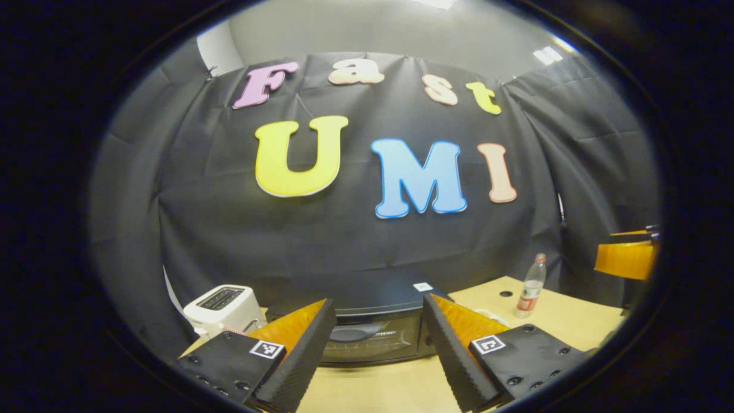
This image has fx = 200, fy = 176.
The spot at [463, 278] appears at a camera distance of 66 cm.
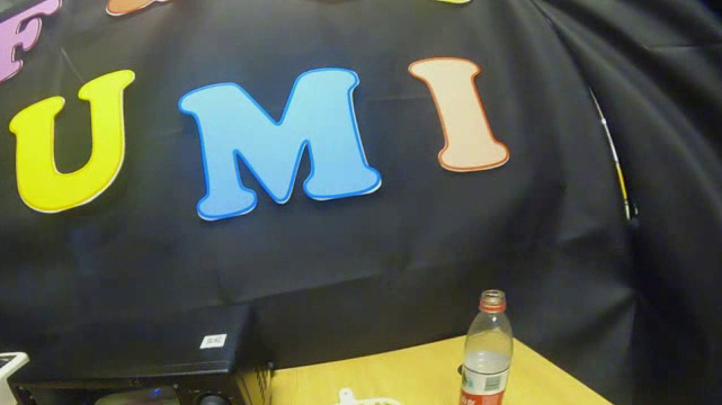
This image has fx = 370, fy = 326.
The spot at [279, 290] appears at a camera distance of 63 cm.
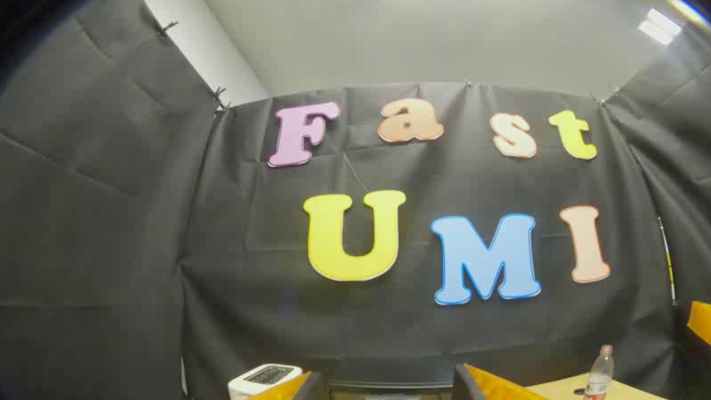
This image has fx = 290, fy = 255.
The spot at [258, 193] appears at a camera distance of 109 cm.
